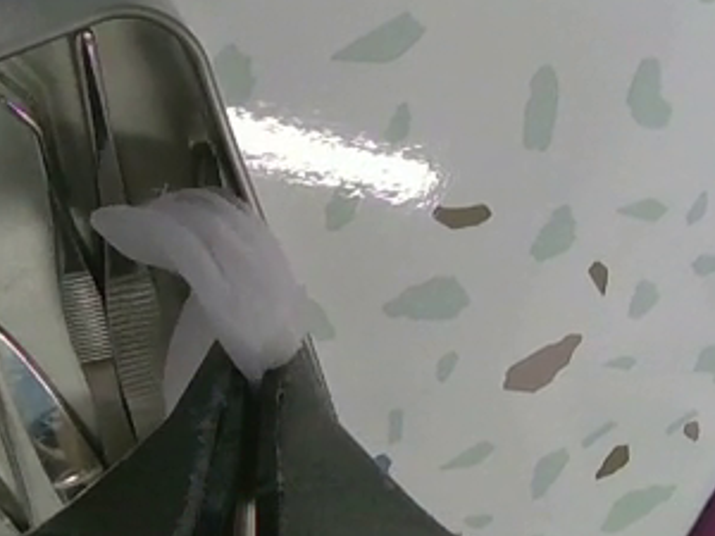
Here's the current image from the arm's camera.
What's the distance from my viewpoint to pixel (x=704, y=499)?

~28.9 centimetres

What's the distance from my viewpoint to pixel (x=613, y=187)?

~21.4 centimetres

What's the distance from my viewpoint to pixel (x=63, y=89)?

~15.8 centimetres

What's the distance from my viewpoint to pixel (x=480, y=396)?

~23.3 centimetres

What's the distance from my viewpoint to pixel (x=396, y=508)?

~8.5 centimetres

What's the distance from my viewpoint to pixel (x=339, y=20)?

~17.0 centimetres

